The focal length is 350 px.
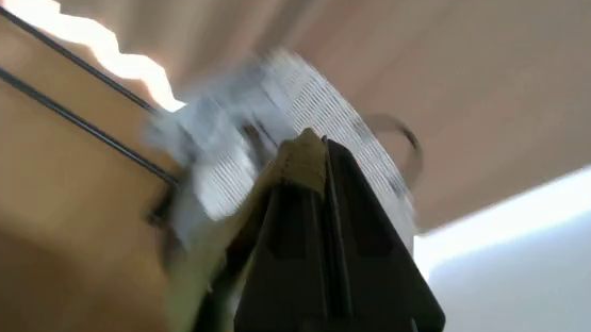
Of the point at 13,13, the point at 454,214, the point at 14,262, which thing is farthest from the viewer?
the point at 454,214

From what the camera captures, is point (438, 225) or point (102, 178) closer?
point (102, 178)

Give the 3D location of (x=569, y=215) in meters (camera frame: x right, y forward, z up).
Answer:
(0.619, 0.781, -0.112)

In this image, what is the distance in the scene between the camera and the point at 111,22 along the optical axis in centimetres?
90.9

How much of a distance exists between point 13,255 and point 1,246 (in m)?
0.027

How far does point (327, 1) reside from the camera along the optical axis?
74.9 cm

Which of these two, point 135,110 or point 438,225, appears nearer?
point 135,110

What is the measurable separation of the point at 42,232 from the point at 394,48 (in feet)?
2.774

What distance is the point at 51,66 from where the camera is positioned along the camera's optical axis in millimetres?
824

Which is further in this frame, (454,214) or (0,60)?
(454,214)

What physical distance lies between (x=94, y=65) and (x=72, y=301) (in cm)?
58.1

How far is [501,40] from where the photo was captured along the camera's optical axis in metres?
0.735

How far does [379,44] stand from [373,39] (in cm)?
1.8

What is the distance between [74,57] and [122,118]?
0.200 meters

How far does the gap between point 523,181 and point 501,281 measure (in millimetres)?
293

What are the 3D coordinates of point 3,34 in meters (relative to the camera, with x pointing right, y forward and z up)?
(-0.690, 0.795, 0.311)

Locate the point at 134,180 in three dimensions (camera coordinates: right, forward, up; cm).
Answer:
(-38.2, 81.3, -3.4)

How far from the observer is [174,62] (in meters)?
0.967

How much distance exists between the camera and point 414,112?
926 mm

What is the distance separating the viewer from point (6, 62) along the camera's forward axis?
0.772 m

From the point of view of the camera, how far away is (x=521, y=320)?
2.420 feet

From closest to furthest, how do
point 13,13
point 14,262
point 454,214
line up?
point 14,262
point 13,13
point 454,214

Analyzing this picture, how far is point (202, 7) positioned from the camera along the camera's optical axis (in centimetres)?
83.2
